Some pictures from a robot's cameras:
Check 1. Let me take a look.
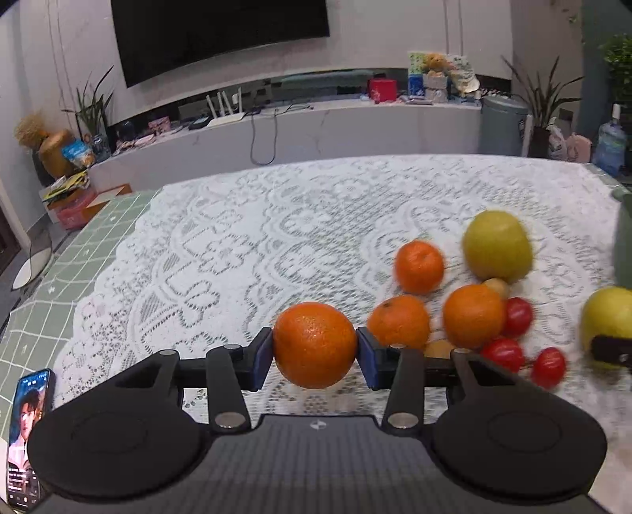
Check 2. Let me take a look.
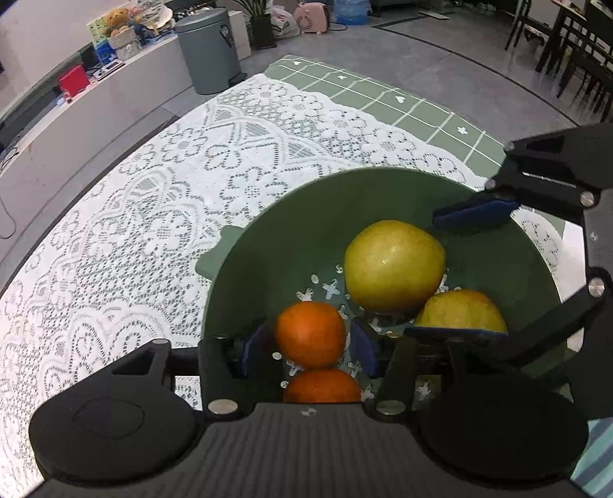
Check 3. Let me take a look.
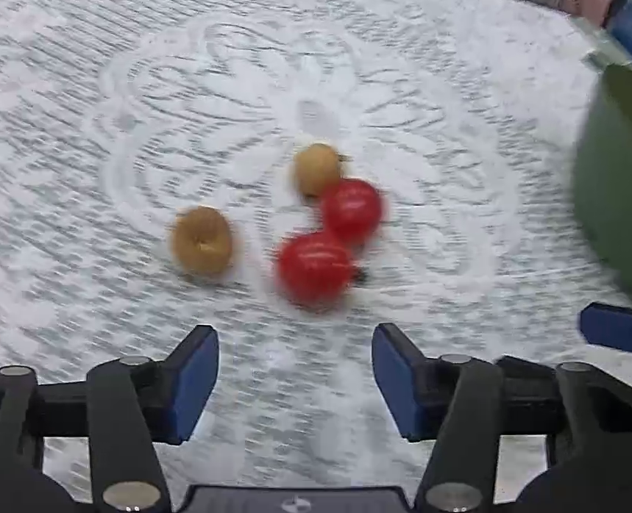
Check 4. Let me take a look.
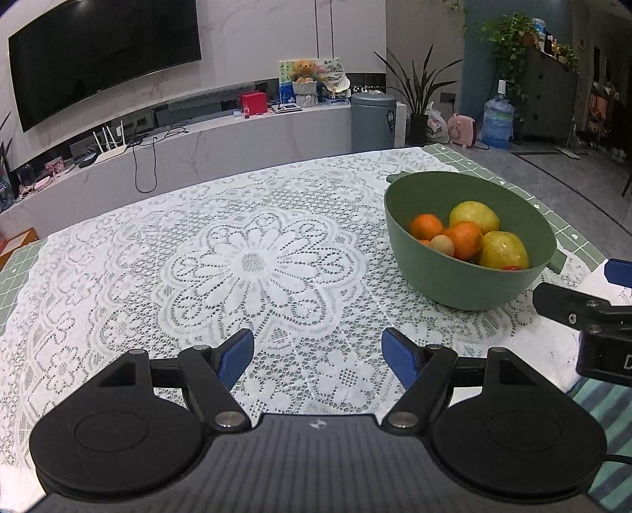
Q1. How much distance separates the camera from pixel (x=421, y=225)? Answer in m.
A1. approximately 0.33 m

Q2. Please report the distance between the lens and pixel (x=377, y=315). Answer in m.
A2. approximately 0.28 m

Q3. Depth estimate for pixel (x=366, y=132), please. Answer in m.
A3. approximately 1.46 m

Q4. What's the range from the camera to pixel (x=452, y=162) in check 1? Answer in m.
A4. approximately 0.45 m

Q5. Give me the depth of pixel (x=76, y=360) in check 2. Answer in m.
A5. approximately 0.20 m

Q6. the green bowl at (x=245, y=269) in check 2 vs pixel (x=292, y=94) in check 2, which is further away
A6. pixel (x=292, y=94) in check 2

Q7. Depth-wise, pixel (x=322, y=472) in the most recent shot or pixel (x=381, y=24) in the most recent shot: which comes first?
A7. pixel (x=322, y=472) in the most recent shot

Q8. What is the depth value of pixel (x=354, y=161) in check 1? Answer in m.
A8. approximately 0.48 m

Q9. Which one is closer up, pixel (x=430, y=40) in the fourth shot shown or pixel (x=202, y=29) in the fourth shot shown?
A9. pixel (x=202, y=29) in the fourth shot shown

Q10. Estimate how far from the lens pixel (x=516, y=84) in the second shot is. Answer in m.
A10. approximately 1.21 m

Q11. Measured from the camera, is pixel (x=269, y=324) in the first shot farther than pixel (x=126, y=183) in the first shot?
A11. nope

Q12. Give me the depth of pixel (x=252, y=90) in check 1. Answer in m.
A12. approximately 1.46 m

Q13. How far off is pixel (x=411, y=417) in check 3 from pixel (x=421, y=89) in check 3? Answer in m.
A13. approximately 0.32 m

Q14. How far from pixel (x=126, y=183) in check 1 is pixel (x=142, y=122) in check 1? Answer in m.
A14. approximately 0.46 m

